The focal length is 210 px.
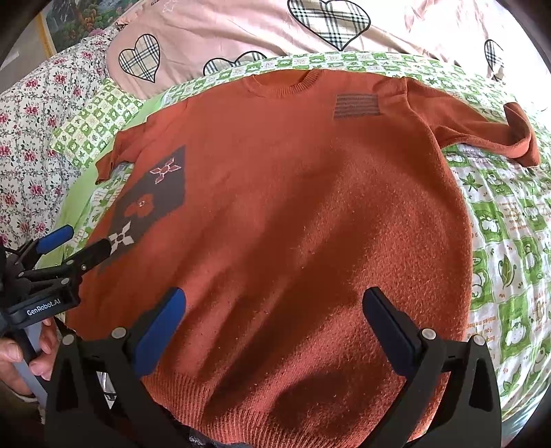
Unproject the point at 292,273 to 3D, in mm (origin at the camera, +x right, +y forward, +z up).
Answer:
(15, 162, -36)

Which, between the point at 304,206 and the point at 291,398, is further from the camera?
the point at 304,206

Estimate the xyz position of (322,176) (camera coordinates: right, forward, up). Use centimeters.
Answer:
(5.2, 21.3, 5.2)

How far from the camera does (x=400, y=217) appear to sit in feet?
0.537

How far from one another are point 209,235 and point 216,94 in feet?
1.227

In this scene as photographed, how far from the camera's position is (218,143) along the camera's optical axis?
27.9 centimetres

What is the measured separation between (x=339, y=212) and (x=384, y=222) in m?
0.042

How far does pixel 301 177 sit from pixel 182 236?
0.458ft

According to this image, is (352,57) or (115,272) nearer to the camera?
(115,272)

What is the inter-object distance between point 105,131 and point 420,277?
33.70 inches

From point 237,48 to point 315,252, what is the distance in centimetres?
59.3

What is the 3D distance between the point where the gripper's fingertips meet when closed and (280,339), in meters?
0.044

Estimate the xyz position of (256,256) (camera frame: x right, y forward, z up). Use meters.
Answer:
(-0.014, 0.179, -0.026)

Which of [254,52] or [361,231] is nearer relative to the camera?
[361,231]

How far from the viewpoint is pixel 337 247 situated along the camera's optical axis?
16.3 cm

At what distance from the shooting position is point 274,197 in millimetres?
204

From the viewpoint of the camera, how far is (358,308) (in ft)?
0.430

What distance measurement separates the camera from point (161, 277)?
178 mm

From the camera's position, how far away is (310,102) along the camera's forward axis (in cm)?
32.2

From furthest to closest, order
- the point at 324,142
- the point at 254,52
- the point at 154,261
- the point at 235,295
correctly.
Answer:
the point at 254,52
the point at 324,142
the point at 154,261
the point at 235,295

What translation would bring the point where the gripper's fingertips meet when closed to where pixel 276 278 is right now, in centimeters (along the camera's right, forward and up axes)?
(0.1, 3.4, -0.5)

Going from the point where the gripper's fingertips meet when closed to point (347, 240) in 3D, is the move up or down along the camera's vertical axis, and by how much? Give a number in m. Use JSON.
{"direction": "up", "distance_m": 0.025}

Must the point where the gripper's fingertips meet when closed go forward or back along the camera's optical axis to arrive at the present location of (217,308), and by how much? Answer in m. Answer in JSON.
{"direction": "forward", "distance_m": 0.030}

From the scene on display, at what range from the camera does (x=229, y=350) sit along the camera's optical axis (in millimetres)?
138

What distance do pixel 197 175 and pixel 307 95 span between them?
26.0cm

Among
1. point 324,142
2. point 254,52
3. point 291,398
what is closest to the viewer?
point 291,398

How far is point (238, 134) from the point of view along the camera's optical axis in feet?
0.942
